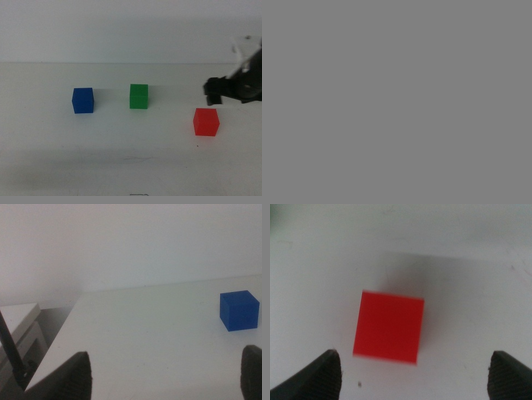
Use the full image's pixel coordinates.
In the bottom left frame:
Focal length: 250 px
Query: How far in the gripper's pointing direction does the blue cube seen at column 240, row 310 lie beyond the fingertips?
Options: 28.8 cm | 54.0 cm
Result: 28.8 cm
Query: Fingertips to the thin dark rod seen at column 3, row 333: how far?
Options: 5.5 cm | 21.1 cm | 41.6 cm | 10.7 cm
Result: 41.6 cm
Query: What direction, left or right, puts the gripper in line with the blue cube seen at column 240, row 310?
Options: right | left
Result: right
